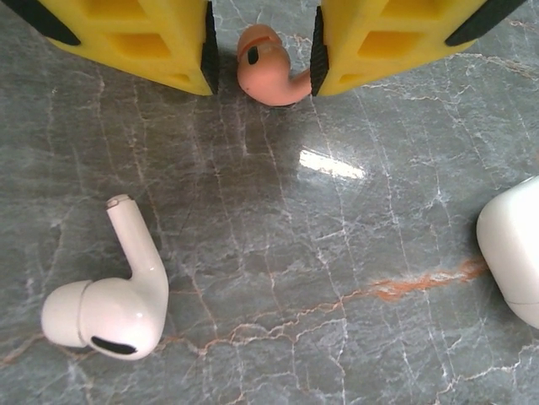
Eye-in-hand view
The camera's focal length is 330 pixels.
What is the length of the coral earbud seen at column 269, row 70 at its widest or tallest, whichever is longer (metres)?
0.023 meters
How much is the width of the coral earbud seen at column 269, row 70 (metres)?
0.015 meters
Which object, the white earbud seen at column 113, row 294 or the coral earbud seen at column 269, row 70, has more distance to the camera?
The coral earbud
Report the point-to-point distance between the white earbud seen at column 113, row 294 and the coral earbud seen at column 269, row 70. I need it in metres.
0.064 meters
